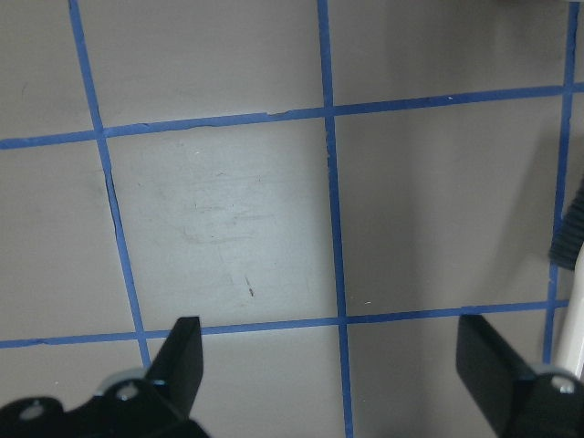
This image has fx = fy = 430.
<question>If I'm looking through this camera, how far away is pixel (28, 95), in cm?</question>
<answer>43.1cm</answer>
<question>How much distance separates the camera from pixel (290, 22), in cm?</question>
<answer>41.1cm</answer>
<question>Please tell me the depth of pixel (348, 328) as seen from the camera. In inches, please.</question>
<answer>19.6in</answer>
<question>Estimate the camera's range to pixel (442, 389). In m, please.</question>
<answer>0.517m</answer>
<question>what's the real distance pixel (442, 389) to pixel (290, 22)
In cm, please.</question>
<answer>44.9cm</answer>
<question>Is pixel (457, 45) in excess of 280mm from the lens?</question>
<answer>yes</answer>
